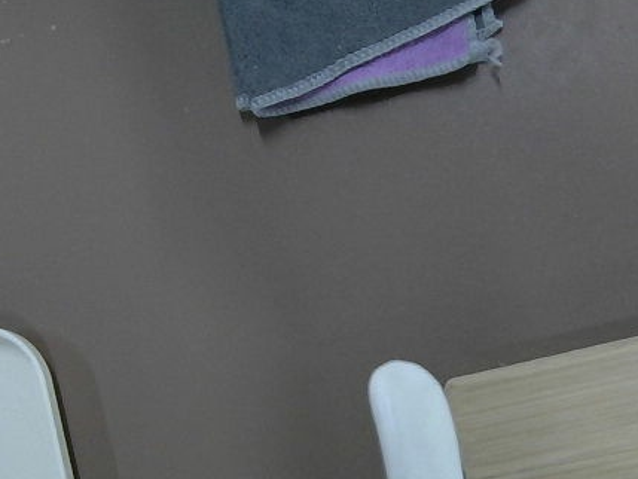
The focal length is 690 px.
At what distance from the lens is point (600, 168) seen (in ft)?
0.93

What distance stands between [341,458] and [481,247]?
0.371 feet

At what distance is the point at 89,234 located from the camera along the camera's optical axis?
0.35m

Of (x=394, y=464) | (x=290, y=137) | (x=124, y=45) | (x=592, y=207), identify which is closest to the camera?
(x=394, y=464)

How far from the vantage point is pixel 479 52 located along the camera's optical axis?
0.30m

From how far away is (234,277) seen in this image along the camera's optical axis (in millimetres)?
326

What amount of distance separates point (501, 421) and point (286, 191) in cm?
14.1

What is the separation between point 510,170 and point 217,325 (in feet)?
0.50

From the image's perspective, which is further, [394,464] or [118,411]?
[118,411]

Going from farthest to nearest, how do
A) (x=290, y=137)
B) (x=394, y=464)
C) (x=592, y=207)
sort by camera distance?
(x=290, y=137) > (x=592, y=207) > (x=394, y=464)

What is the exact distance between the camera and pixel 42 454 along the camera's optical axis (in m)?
0.34

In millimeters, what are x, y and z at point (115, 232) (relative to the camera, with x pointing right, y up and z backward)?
(-98, 3, -345)

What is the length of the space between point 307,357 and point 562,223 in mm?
128

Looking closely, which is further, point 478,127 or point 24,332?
point 24,332

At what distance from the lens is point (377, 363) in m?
0.30

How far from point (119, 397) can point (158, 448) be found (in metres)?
0.03

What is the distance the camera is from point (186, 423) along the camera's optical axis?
326 mm

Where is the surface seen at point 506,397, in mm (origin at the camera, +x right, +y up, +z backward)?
(76, -64, -271)

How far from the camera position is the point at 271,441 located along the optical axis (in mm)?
314

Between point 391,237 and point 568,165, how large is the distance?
82 millimetres

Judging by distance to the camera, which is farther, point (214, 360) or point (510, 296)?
point (214, 360)

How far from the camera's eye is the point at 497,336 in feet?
0.95

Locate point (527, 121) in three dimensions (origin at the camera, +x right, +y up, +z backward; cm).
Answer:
(9.0, 5.2, -29.5)
